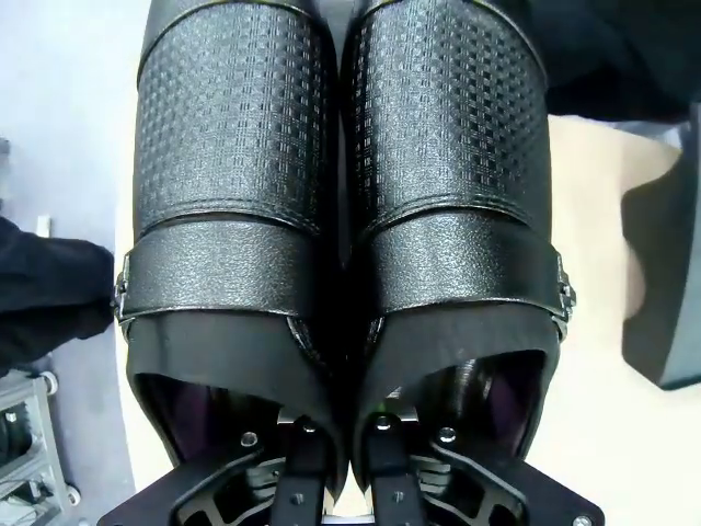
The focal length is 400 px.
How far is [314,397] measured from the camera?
0.10 meters

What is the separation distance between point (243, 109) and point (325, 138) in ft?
0.09

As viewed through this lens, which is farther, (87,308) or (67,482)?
(67,482)

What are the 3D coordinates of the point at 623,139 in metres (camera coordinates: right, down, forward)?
(0.288, -0.136, 0.332)

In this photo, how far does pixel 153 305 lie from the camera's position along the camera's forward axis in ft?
0.32

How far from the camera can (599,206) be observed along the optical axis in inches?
12.87

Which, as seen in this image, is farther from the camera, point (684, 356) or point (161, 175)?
point (684, 356)

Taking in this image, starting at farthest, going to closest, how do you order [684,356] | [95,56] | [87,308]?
1. [95,56]
2. [87,308]
3. [684,356]

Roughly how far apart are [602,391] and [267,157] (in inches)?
14.98

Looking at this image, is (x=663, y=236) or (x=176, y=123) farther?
(x=663, y=236)

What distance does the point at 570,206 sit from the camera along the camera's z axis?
0.33 metres

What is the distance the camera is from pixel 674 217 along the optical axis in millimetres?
256

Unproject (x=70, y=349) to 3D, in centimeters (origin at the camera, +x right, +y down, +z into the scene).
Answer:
(-102.2, 29.2, 118.1)

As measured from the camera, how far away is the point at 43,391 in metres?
1.11

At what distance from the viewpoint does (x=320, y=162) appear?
11.7 cm

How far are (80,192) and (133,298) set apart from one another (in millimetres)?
1367

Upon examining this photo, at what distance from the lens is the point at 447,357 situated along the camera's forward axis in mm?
95

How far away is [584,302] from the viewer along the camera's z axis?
0.32 metres

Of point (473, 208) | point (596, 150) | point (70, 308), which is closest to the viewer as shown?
point (473, 208)

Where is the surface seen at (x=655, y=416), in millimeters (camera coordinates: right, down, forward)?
(339, 164, 325)

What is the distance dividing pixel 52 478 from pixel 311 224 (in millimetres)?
1736

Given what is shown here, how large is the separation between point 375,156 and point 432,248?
3.3cm
